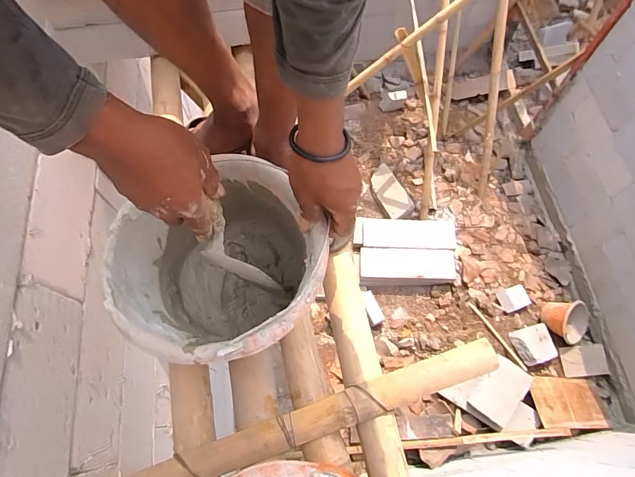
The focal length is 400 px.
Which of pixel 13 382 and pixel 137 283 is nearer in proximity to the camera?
pixel 137 283

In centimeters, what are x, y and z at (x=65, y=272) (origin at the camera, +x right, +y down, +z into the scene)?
(-50.6, 6.9, 79.9)

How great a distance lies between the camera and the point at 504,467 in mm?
2020

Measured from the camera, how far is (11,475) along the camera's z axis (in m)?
0.594

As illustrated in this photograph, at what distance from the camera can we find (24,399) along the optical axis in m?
0.638

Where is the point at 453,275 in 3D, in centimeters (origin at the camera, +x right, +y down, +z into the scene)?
(95.2, 26.1, 279.0)

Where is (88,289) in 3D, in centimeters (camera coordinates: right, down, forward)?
(-50.6, 11.2, 87.8)

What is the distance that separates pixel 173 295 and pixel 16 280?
0.317 metres

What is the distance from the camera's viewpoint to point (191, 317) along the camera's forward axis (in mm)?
547

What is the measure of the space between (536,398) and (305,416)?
2.386 metres

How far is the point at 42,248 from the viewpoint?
733 mm

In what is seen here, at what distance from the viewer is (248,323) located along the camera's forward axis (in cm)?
56.8

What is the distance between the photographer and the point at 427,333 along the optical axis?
8.558 ft

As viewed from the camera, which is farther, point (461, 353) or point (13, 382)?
point (13, 382)

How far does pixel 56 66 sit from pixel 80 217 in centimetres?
73.9

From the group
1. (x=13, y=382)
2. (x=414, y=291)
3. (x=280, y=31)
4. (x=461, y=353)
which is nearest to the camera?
(x=280, y=31)

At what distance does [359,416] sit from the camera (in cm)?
52.8

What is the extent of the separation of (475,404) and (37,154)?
2.441 meters

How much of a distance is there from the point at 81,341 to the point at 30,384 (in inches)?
7.22

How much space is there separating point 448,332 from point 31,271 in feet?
8.034

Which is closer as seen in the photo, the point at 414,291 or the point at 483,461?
the point at 483,461

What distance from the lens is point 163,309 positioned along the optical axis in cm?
50.8

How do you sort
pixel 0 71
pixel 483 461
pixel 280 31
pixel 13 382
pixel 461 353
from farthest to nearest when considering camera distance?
pixel 483 461 → pixel 13 382 → pixel 461 353 → pixel 280 31 → pixel 0 71
